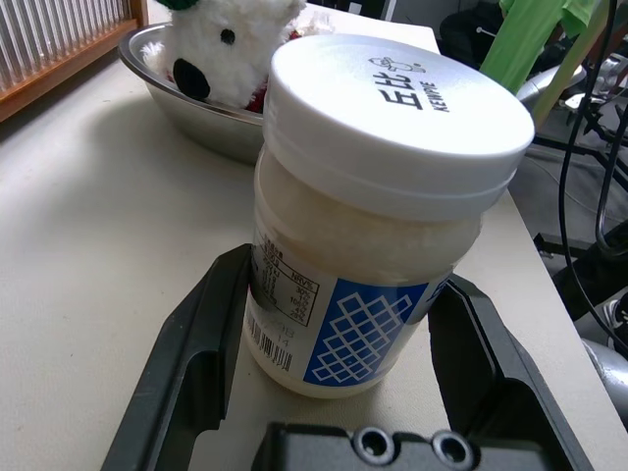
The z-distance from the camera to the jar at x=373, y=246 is 73 millimetres.
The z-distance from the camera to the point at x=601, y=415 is 144 millimetres.
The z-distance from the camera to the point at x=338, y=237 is 73 millimetres.
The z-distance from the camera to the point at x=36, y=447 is 104 millimetres.
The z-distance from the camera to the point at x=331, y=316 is 87 millimetres.
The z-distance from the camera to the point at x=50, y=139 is 215 millimetres.
